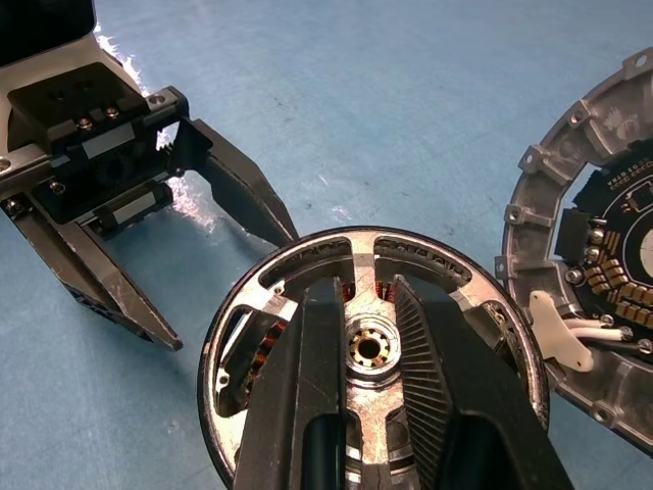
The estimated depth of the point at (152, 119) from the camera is 16.4 centimeters.
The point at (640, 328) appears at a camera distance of 9.8 centimeters.
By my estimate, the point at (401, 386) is 9.4 centimeters from the camera.
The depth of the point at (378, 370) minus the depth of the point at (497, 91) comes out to -16.7 centimeters.
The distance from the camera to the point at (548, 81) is 26.4 centimeters.
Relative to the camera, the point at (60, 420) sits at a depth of 14.9 centimeters.
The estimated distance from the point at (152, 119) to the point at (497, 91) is 21.3 centimeters.
